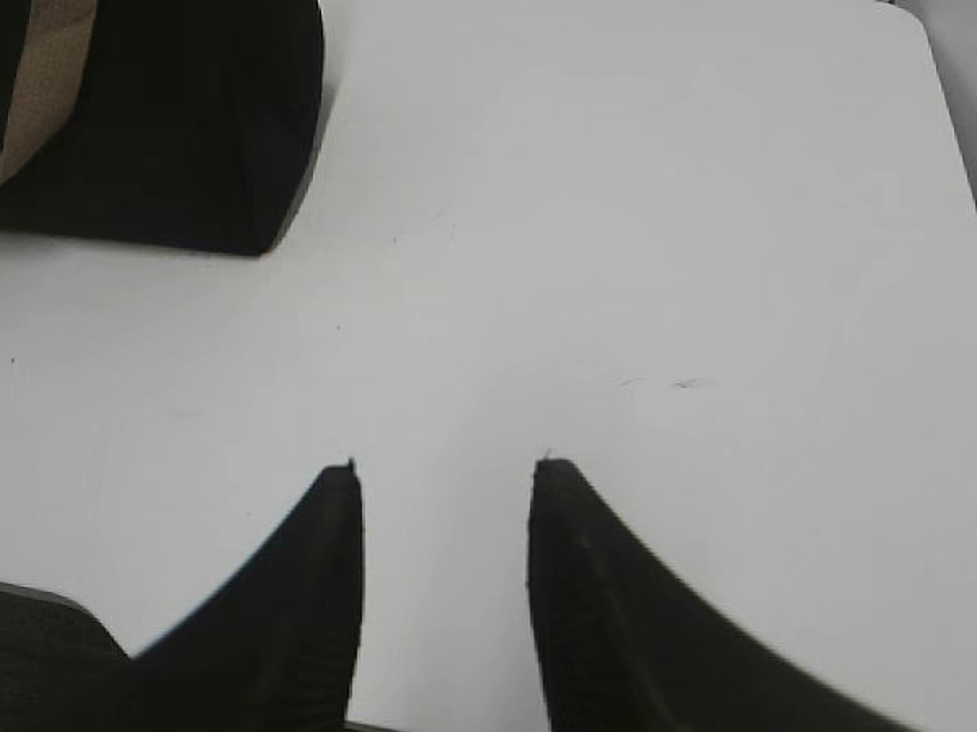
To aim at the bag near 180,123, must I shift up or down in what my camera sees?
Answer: up
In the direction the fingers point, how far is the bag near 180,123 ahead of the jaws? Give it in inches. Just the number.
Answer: 10.8
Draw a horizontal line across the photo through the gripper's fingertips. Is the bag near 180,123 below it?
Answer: no
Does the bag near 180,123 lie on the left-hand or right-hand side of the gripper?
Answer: left
